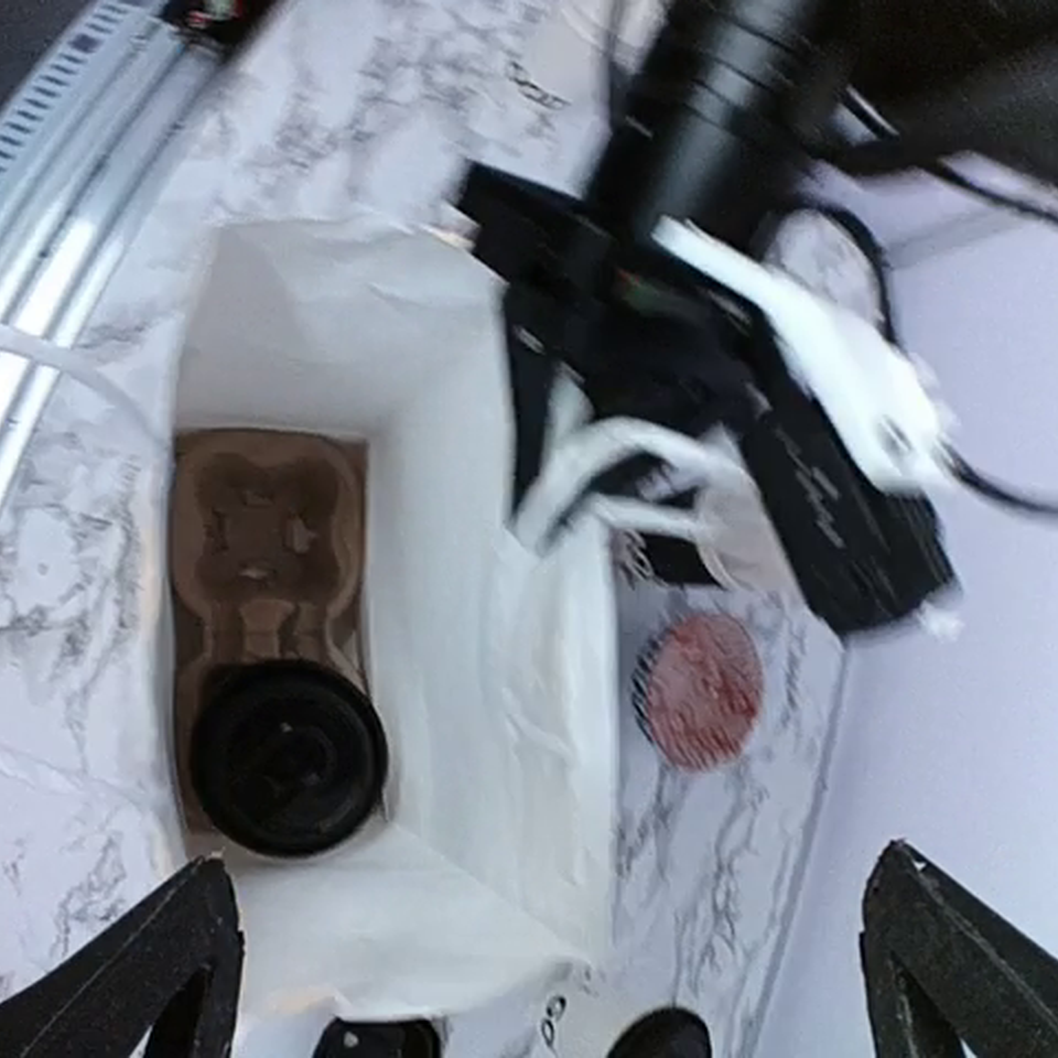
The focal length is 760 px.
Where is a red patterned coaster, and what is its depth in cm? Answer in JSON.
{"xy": [699, 682], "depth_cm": 58.4}
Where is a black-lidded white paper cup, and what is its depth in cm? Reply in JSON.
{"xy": [591, 1023], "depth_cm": 43.5}
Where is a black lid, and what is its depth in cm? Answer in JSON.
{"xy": [287, 759], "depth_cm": 31.9}
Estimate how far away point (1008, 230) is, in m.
0.746
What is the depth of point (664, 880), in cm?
56.3
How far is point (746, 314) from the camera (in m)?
0.160
